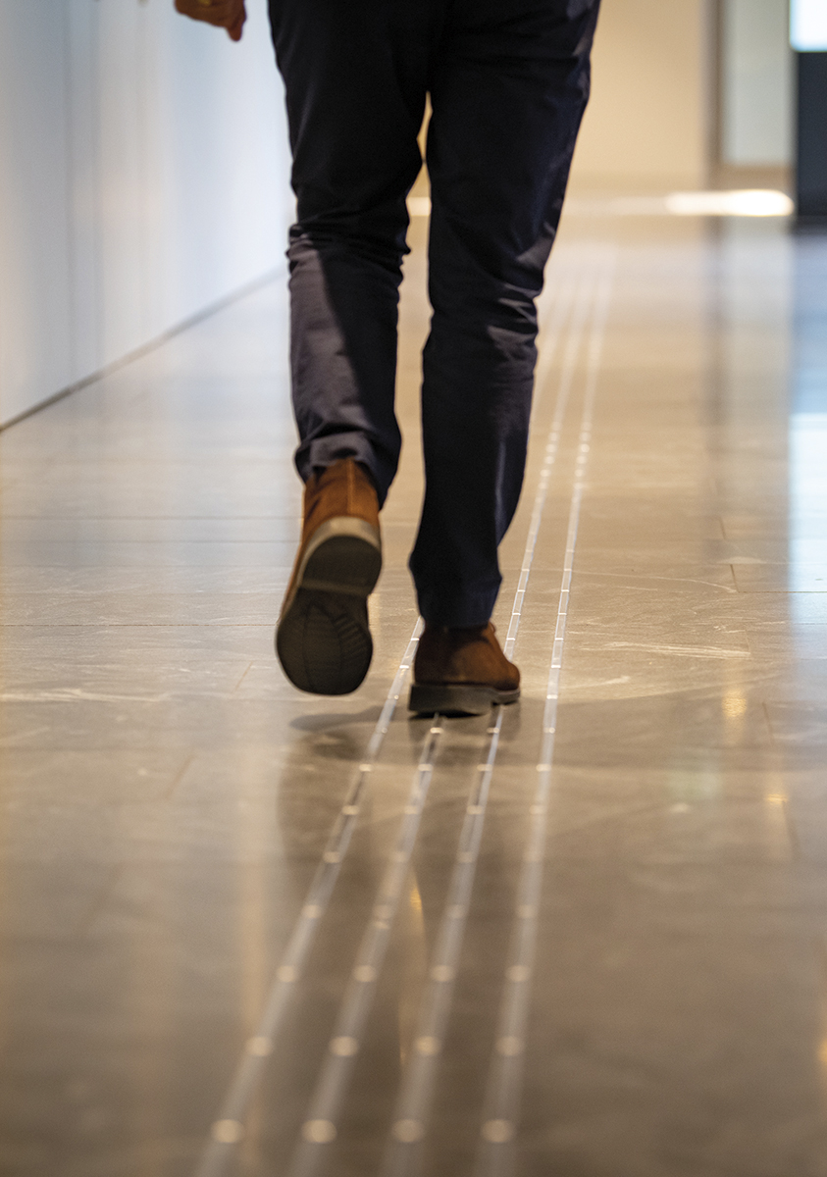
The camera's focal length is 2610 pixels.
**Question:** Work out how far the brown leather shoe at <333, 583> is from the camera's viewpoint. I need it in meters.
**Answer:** 2.736 m from the camera.

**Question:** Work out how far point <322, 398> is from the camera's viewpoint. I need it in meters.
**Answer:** 2.795 m from the camera.

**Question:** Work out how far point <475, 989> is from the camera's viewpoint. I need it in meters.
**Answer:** 2.558 m from the camera.

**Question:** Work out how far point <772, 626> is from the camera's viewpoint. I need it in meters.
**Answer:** 3.039 m from the camera.

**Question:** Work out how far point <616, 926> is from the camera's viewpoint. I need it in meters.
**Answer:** 2.608 m from the camera.

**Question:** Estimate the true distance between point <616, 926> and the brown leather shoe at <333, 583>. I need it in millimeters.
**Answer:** I get 466 mm.

